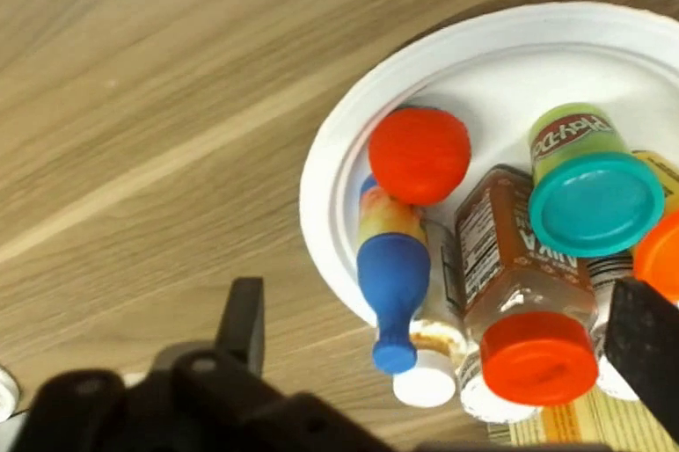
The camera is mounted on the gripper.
Operator: If a vertical line swept across the image from right to left, which would it hit last: the round orange plushie or the teal lid?
Robot: The round orange plushie.
Operator: Which way does the teal lid slide in the picture if it's pulled toward the round orange plushie, left or right?
Robot: Left.
Operator: In a NumPy image array indexed as img[row, col] with row 0 at the top, is the row index of the red cap located at (538, 359) smaller than that of the teal lid?
Robot: No.
